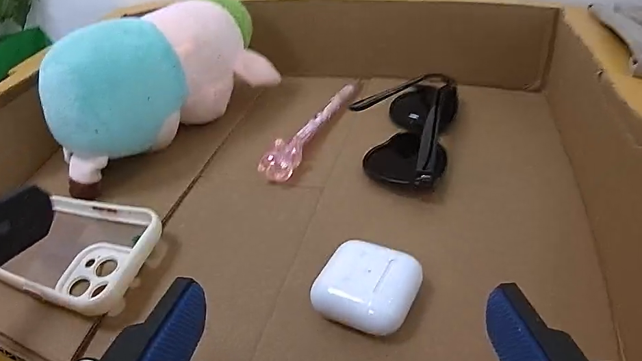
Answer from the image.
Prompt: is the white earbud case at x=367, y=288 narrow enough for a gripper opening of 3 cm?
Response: No.

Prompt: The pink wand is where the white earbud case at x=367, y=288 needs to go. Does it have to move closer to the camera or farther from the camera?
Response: Farther.

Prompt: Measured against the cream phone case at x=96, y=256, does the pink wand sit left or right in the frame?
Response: Right.

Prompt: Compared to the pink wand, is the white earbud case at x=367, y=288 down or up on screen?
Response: Down.

